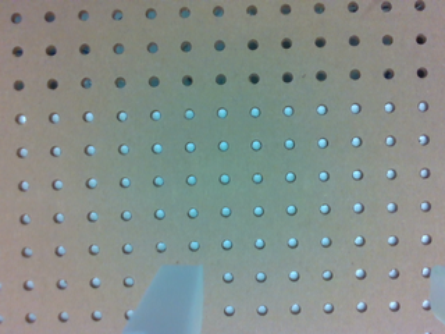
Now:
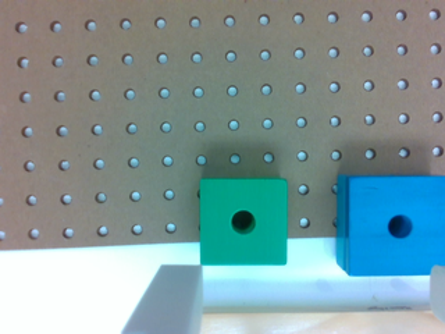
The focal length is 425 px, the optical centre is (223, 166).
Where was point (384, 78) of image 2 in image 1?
out of view
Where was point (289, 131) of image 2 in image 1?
out of view
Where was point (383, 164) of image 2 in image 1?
out of view
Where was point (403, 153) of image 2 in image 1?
out of view
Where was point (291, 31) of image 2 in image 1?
[221, 289]
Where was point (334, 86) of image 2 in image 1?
out of view
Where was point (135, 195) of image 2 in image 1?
out of view
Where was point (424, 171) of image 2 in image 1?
out of view
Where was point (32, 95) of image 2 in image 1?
out of view
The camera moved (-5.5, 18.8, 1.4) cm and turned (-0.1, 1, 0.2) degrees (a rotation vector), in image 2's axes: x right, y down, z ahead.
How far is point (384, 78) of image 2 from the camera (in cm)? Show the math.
Match in image 1: out of view, so can't triangulate
Estimated depth ≈ 30.9 cm
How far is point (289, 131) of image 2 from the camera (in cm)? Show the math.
Match in image 1: out of view, so can't triangulate
Estimated depth ≈ 30.9 cm
